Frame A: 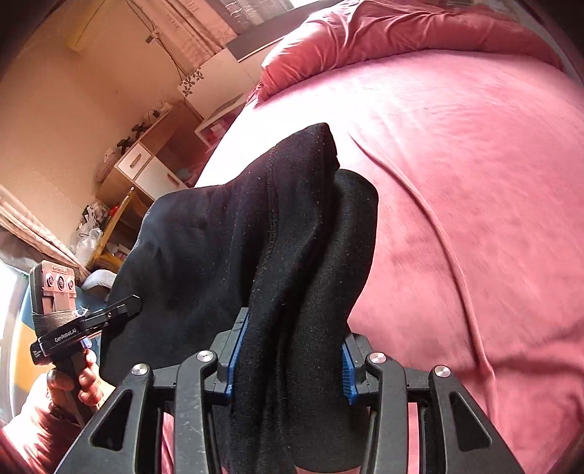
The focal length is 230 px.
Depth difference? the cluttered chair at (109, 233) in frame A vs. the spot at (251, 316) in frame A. 88.5cm
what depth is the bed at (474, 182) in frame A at 20.5cm
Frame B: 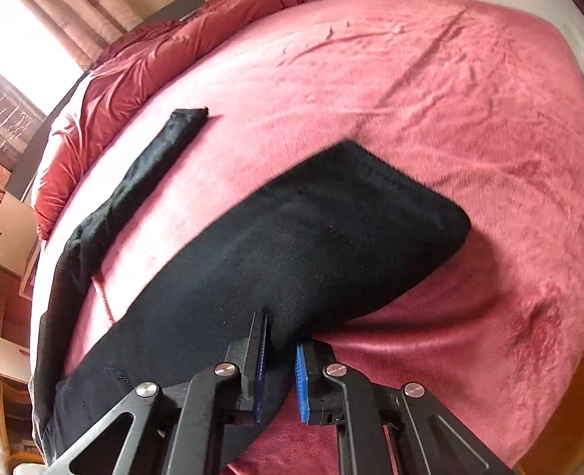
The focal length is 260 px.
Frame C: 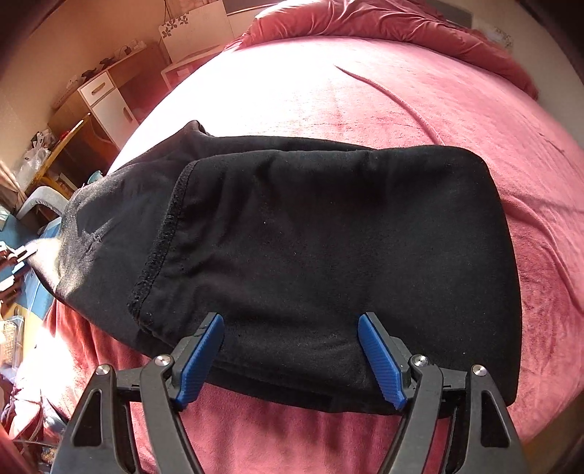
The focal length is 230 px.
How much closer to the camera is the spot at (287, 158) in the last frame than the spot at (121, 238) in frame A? 111.7cm
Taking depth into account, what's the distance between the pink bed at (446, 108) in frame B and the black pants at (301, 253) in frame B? 21.4cm
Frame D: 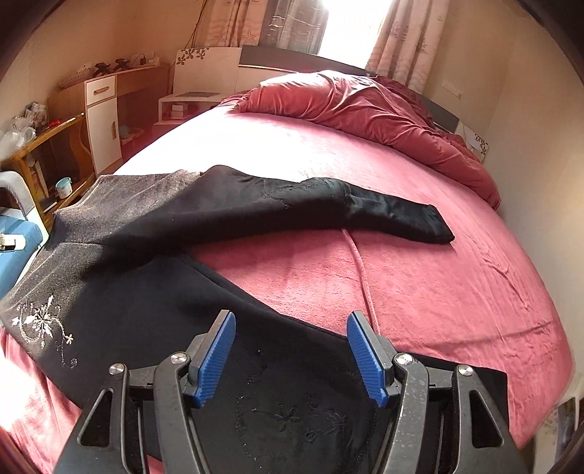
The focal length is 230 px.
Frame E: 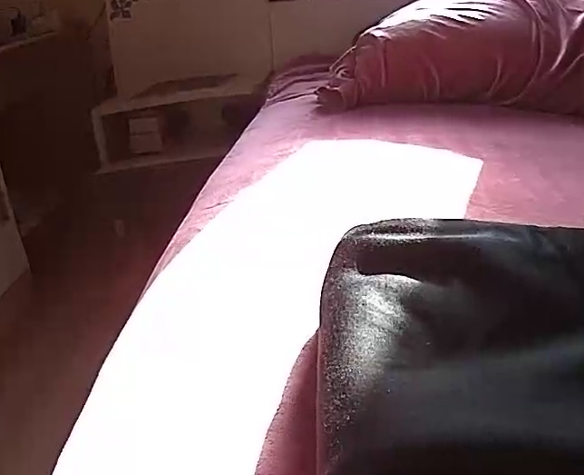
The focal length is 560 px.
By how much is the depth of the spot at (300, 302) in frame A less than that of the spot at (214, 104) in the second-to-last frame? 121.9cm
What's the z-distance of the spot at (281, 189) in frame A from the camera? 12.6cm
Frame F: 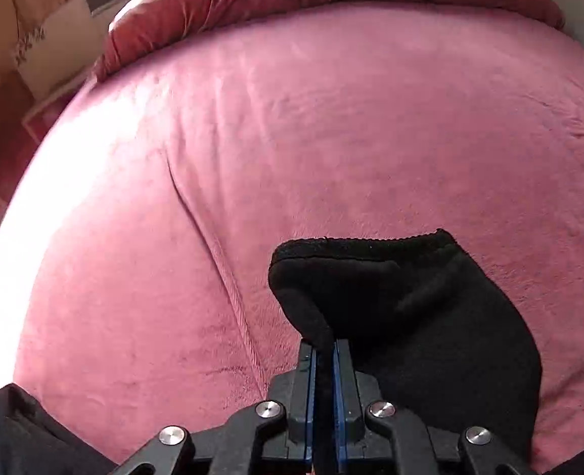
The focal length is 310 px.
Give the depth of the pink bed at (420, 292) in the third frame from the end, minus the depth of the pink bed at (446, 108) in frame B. 11.2cm
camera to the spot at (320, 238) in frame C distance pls 13.4cm
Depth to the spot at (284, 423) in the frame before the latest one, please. 34.8cm
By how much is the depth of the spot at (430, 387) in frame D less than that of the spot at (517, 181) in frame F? 18.9cm
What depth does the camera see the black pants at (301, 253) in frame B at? 15.7cm
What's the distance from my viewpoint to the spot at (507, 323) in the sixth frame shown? 15.3cm
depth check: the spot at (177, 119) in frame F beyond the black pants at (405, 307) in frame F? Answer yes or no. Yes
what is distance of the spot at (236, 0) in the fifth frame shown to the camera 181.7cm
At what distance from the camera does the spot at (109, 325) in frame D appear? 18.1cm
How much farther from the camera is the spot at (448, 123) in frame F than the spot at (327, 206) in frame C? 18.2cm
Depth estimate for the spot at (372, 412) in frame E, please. 26.0cm
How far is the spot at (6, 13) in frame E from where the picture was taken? 183.9cm
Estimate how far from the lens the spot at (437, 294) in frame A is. 18.0cm
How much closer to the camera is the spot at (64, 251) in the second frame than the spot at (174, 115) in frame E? 154.4cm
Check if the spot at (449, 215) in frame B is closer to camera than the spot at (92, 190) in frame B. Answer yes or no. Yes
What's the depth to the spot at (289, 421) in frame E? 34.8cm
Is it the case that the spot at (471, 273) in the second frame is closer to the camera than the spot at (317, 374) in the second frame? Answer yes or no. No
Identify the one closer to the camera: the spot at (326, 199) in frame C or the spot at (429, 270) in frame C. The spot at (429, 270) in frame C
